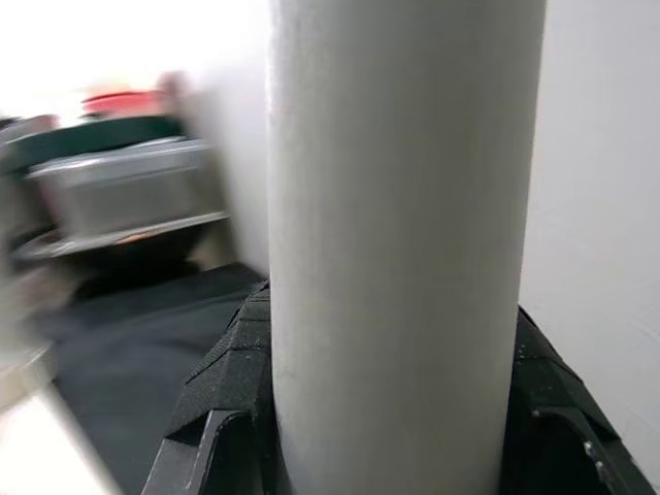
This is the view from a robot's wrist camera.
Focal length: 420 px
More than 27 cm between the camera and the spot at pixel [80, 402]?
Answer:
Yep
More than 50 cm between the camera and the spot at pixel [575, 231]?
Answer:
Nope
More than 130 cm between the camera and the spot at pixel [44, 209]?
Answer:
Nope
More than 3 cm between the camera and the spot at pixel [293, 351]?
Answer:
Yep
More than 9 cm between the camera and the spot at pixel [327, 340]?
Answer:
Nope
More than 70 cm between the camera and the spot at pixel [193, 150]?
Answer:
Yep
